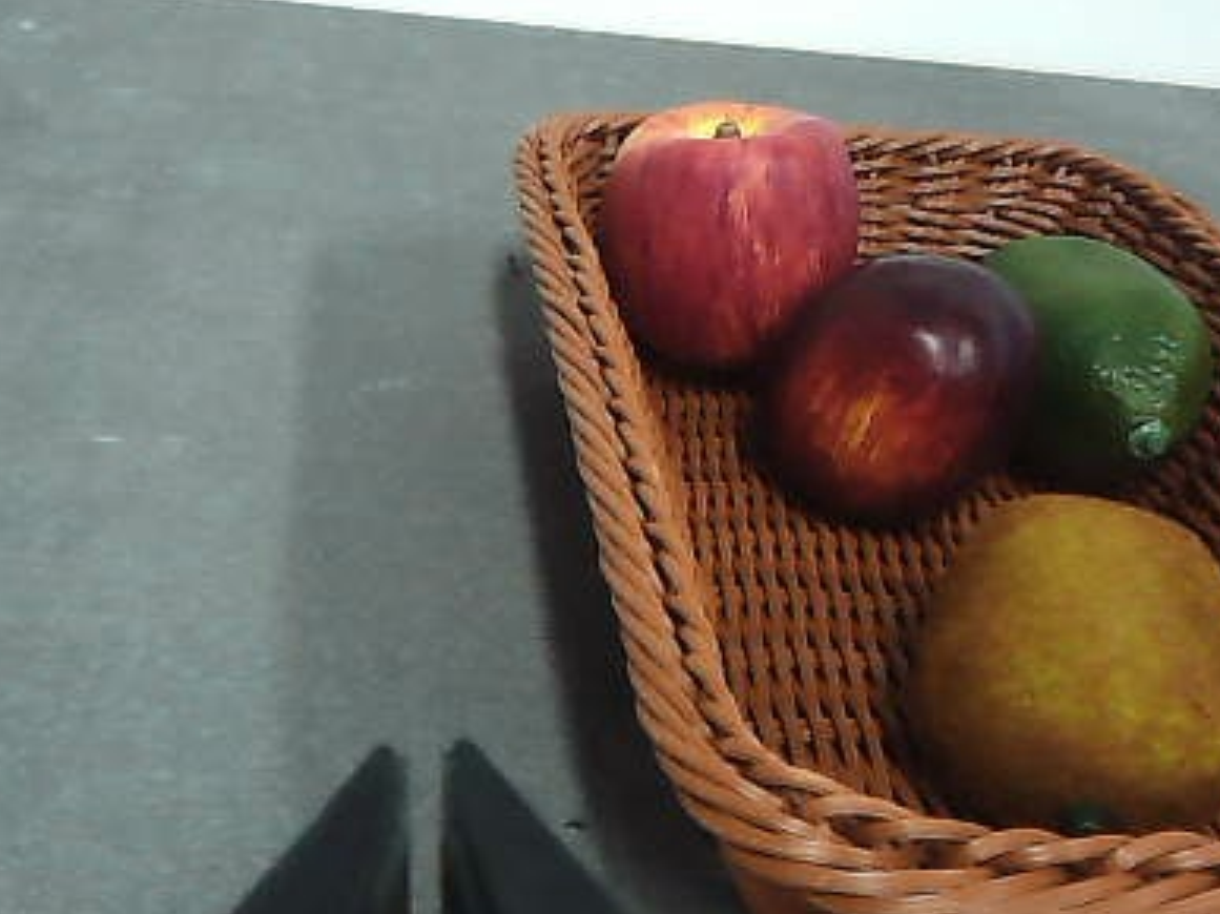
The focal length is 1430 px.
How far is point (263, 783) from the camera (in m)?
0.275
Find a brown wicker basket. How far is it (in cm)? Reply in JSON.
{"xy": [764, 613], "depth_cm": 32.3}
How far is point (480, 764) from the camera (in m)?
0.118
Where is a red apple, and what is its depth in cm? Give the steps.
Position in the image: (729, 206)
Endpoints: (728, 102), (728, 367)
Apparent size = 367 - 102 = 265 px
True size ≈ 7.4 cm
Depth = focal length × true size / apparent size = 1430 × 7.4 / 265 = 39.9 cm
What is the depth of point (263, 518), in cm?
34.7
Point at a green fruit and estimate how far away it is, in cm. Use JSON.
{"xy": [1120, 386], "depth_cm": 34.3}
